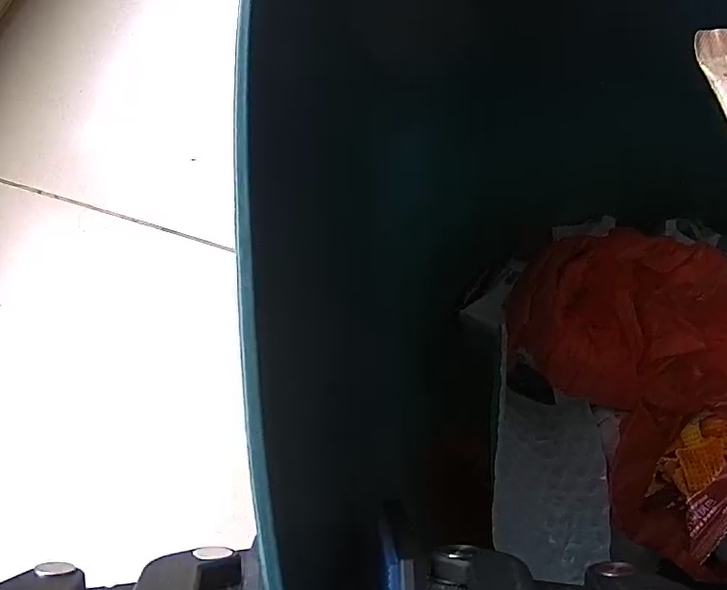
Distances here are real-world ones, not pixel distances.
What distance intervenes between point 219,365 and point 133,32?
29.6cm

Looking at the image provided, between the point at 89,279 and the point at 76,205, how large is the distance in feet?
0.205

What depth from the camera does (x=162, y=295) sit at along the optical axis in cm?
44.4

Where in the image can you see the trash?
(649, 322)

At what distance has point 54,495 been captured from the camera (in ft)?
1.344

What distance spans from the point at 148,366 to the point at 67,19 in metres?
0.334

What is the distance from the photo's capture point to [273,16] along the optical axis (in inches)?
6.12

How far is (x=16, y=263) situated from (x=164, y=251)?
121 millimetres

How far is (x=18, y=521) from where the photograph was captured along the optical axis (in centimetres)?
40.7

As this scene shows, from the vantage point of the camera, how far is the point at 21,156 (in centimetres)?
50.4

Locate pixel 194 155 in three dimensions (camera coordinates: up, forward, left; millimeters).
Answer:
(98, 476, 116)

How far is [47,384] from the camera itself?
0.435 meters

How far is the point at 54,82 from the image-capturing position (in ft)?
1.720

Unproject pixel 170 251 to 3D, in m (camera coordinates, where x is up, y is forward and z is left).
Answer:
(0.029, 0.454, 0.126)

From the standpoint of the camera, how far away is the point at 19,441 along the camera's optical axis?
426 mm
